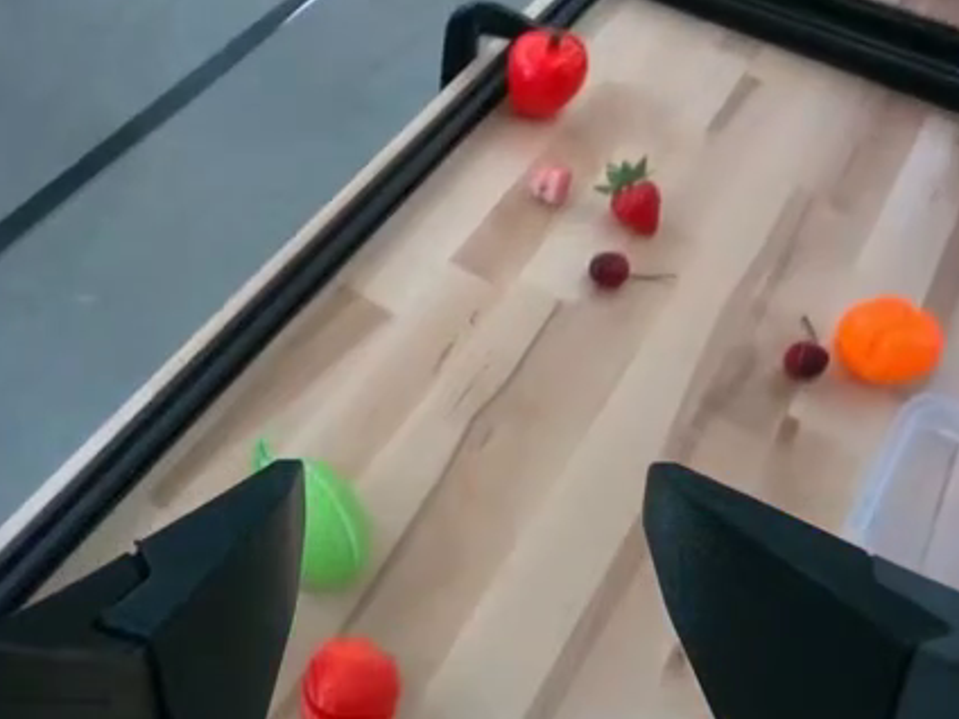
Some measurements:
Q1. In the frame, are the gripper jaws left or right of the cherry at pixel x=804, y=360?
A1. Left.

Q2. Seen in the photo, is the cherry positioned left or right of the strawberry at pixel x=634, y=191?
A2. Right.

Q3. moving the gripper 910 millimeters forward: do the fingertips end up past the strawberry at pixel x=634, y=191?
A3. Yes.

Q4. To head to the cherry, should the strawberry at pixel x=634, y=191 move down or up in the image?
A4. Down.

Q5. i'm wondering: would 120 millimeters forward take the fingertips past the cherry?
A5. No.

